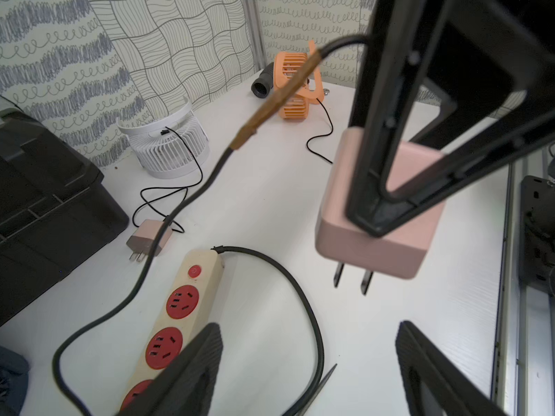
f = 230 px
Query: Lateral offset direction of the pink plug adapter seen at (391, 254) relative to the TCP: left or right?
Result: Right
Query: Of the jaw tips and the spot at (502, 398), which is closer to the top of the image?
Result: The jaw tips
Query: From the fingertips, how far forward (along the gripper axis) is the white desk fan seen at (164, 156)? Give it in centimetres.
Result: 35 centimetres
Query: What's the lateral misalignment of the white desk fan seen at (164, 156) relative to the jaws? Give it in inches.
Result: 10 inches left
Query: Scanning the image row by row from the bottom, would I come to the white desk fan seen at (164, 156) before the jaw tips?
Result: No
